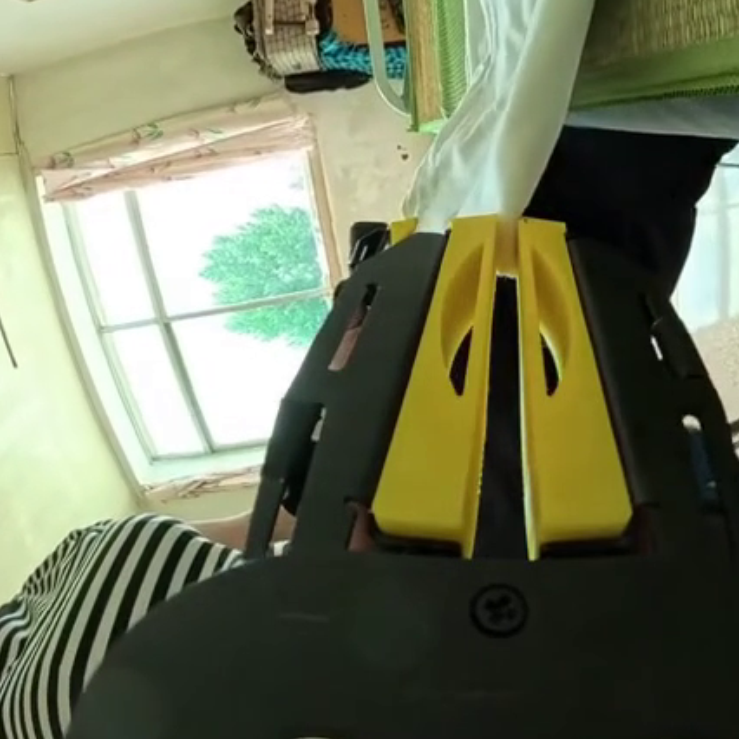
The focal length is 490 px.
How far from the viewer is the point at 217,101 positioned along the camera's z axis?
289.7cm

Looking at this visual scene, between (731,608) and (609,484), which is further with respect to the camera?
(609,484)

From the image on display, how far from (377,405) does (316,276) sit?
3663 millimetres

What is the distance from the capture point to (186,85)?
284.6 cm

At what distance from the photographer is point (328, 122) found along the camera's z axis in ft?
9.738

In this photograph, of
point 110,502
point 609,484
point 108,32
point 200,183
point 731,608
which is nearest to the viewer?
point 731,608

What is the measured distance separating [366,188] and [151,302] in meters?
1.971

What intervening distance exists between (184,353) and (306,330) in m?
1.069

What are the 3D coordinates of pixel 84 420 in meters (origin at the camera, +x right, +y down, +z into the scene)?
(-2.418, 0.538, 3.976)

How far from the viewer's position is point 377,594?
5.7cm

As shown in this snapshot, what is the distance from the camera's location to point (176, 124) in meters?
2.940

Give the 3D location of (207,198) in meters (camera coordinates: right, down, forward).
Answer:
(-1.212, -1.141, 3.369)

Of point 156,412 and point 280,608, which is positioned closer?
point 280,608

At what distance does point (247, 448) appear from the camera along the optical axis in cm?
444.9

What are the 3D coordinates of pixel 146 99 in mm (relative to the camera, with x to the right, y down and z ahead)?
(-1620, -1664, 2894)

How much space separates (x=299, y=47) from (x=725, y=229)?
7.395 feet

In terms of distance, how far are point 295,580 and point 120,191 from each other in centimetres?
377.6

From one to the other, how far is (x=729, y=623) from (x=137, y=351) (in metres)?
4.481

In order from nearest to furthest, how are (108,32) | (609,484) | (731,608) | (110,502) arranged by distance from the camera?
1. (731,608)
2. (609,484)
3. (108,32)
4. (110,502)

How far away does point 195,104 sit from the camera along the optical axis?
2911mm

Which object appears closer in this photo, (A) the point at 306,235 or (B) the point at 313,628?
(B) the point at 313,628

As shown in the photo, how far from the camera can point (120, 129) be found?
299.5 cm

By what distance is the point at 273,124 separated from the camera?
293.1 centimetres
